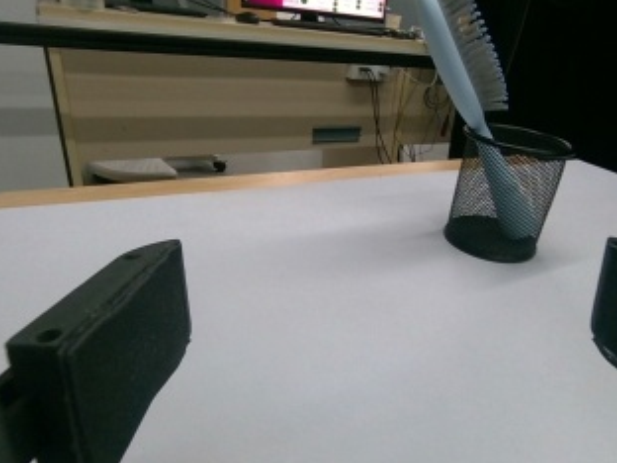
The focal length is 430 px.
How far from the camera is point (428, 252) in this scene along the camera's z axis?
35.7 centimetres

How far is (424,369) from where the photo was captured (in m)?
0.233

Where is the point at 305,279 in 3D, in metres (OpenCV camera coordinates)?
(-0.001, 0.034, 0.306)

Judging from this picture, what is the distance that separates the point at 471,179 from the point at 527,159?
0.160 feet

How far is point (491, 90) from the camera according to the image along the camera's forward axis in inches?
12.25

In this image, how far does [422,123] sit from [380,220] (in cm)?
154.3

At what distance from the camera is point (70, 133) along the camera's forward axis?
51.21 inches

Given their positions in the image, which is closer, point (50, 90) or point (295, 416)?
point (295, 416)

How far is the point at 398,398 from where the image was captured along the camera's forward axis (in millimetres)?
213

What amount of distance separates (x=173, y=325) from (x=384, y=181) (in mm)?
444

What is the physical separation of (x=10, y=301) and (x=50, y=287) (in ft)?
0.070

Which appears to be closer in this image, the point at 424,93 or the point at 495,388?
the point at 495,388

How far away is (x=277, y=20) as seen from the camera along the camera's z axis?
65.95 inches

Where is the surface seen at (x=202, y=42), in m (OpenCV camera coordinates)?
(-0.250, -0.451, 1.042)

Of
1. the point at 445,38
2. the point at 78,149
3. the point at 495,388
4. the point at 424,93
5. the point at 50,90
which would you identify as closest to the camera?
the point at 495,388

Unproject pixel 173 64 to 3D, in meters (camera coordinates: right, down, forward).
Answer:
(-0.406, -0.506, 1.329)

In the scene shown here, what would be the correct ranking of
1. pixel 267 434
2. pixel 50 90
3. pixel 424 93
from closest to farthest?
1. pixel 267 434
2. pixel 50 90
3. pixel 424 93

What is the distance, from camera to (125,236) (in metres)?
0.345

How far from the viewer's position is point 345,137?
1702 millimetres

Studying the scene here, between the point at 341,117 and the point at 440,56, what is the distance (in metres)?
1.379

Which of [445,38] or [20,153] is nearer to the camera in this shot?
[445,38]

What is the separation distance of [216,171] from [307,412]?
6.878ft

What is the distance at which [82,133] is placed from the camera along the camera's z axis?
1.325 metres
